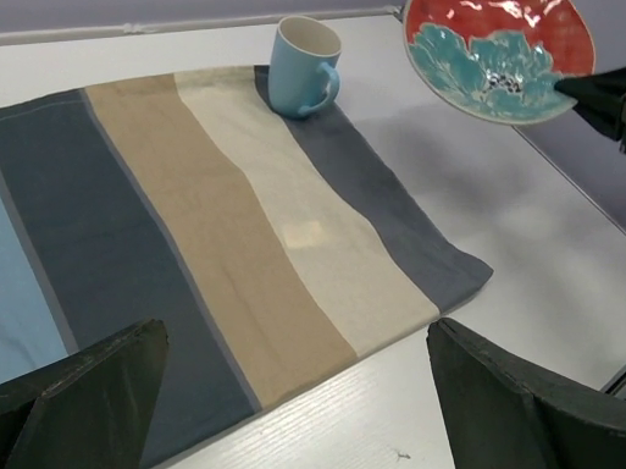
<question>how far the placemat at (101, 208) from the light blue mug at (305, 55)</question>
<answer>11.1 inches</answer>
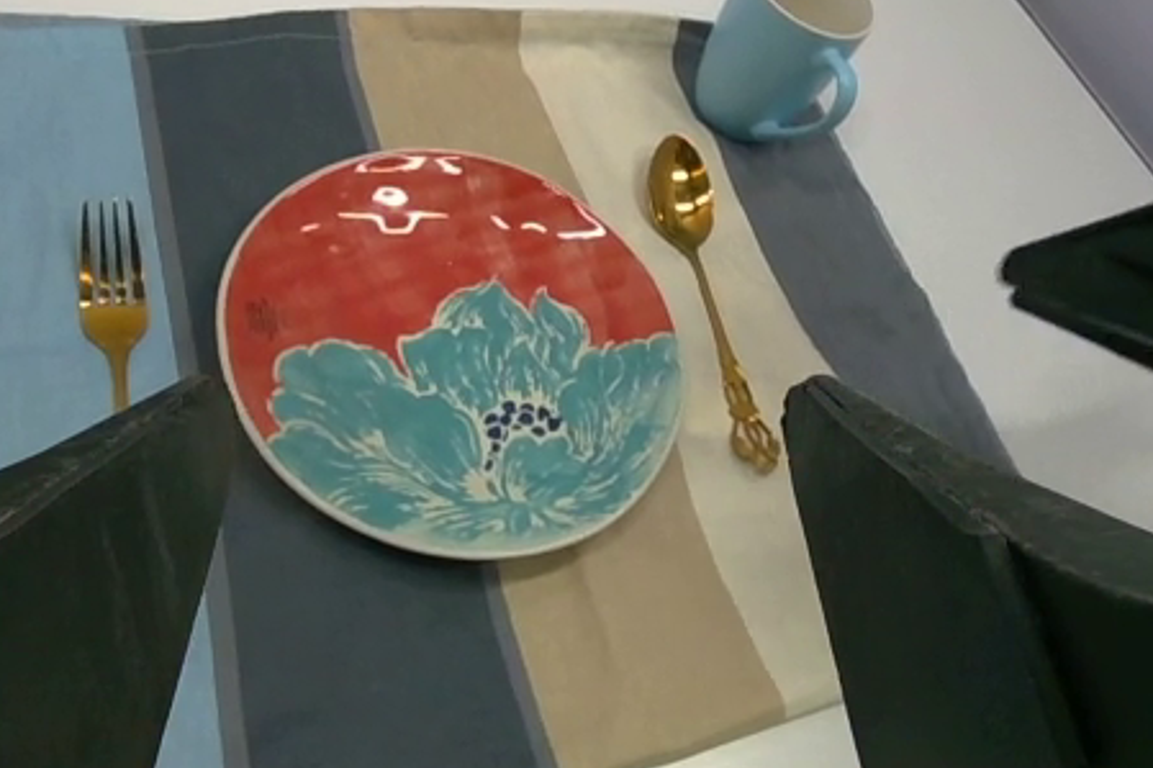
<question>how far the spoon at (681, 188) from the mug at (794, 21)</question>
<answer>4.3 inches</answer>
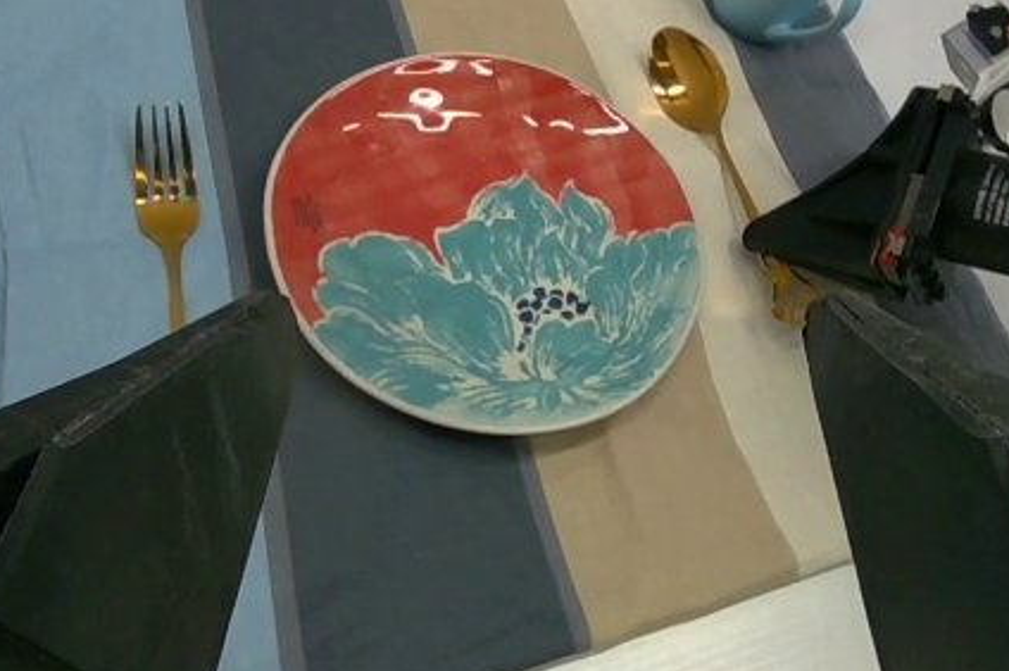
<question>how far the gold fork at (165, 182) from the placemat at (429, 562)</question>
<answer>8.2 inches</answer>
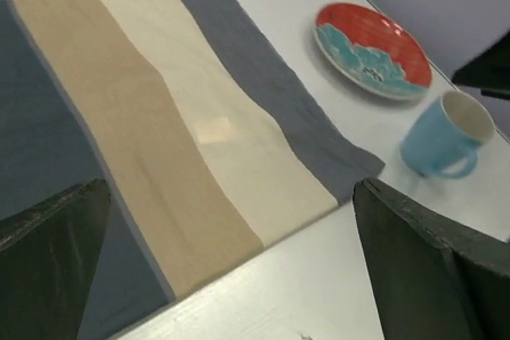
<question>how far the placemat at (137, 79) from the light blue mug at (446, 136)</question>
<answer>15.0 inches</answer>
